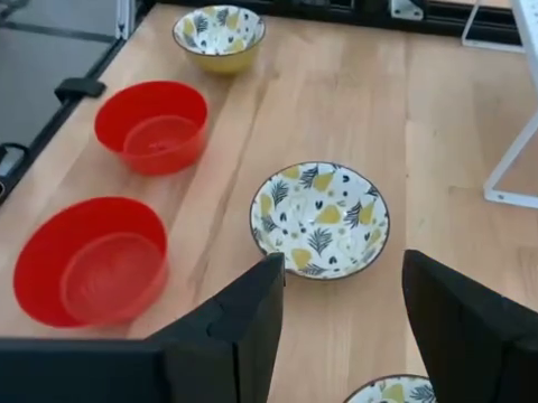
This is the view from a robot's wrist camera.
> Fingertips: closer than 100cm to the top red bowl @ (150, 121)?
Yep
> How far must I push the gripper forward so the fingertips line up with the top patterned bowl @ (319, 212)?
About 0.244m along the axis.
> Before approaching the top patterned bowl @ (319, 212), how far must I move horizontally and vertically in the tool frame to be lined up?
Move the gripper 0.005m to the right and 0.080m down.
